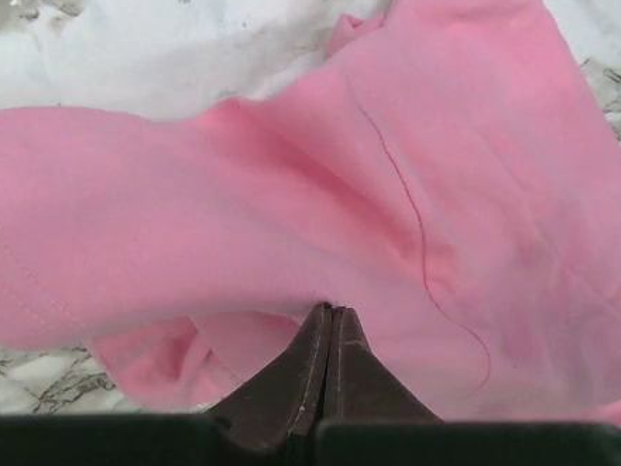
Q1. What's the camera's distance to pixel 472,140?
A1. 25.3cm

Q2. Give me the range from the camera to pixel 442,240.
A2. 23.8cm

Q3. Pixel 442,240 to pixel 195,20, how far?
A3. 14.8cm

